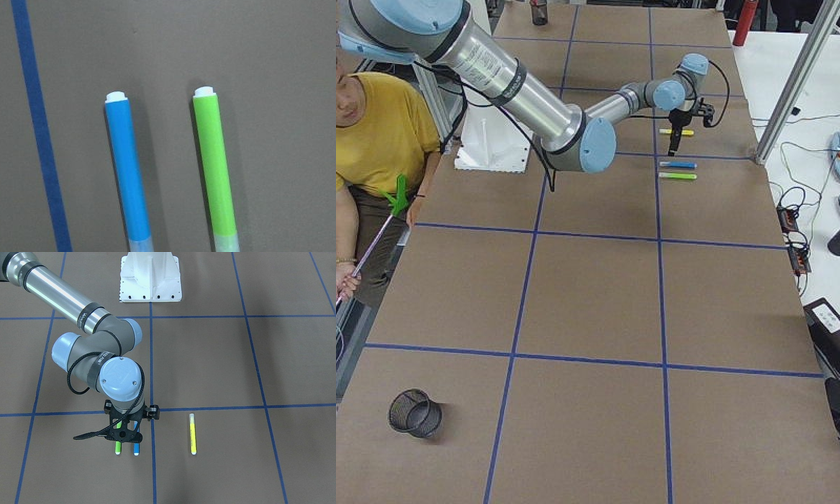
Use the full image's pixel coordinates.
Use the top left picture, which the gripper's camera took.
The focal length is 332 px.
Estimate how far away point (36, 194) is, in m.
0.225
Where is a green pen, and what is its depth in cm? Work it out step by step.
Position in the image: (216, 173)
Edge pixels: (206, 189), (230, 186)
Span in pixels = √((230 − 206)² + (189 − 186)²) = 24 px
Real span ≈ 1.5 cm
Depth = focal length × real span ÷ span in pixels = 332 × 1.5 ÷ 24 = 20.8 cm
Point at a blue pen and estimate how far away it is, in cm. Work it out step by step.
Position in the image: (131, 179)
Edge pixels: (118, 195), (144, 190)
Span in pixels = √((144 − 118)² + (195 − 190)²) = 26 px
Real span ≈ 1.7 cm
Depth = focal length × real span ÷ span in pixels = 332 × 1.7 ÷ 26 = 21.7 cm
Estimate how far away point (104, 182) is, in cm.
22.5
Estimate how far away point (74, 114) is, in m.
0.223
